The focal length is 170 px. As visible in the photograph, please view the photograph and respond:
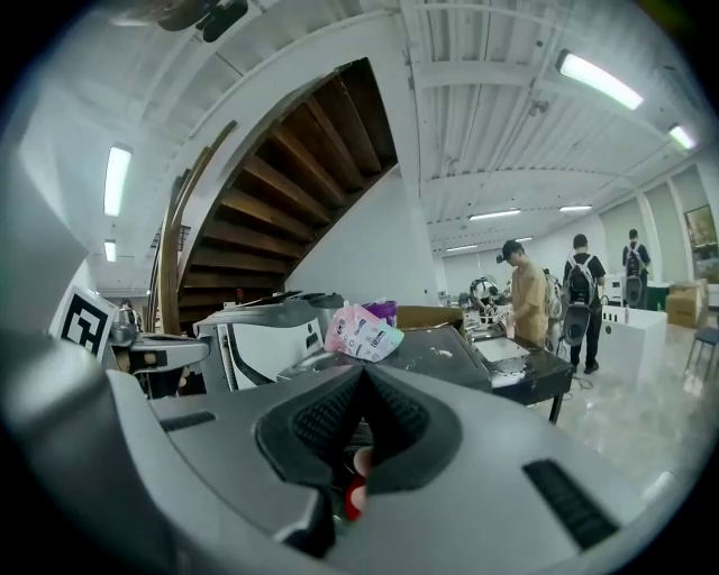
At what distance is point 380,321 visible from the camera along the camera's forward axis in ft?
1.97

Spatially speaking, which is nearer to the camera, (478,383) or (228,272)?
(478,383)

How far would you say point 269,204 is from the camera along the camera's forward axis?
126.5cm

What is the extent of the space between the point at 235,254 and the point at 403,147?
1.90 meters

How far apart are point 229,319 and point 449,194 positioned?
3.40 m

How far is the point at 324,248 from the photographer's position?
1995 millimetres

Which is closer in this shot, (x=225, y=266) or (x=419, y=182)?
(x=225, y=266)

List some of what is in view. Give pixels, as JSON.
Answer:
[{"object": "red cloth", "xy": [351, 494]}]

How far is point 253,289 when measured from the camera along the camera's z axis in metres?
1.89

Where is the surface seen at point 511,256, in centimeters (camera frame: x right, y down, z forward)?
(130.5, -24.9, 120.4)

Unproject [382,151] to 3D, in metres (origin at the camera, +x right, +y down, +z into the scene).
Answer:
(0.201, -1.445, 1.541)

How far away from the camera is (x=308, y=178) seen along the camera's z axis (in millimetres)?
1267

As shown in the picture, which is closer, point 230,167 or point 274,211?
point 230,167

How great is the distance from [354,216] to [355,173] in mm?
484

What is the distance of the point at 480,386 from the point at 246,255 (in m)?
1.95

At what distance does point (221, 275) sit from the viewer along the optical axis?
1.41 metres

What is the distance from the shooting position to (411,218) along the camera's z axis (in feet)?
5.84

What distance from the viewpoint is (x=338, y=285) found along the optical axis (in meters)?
1.97
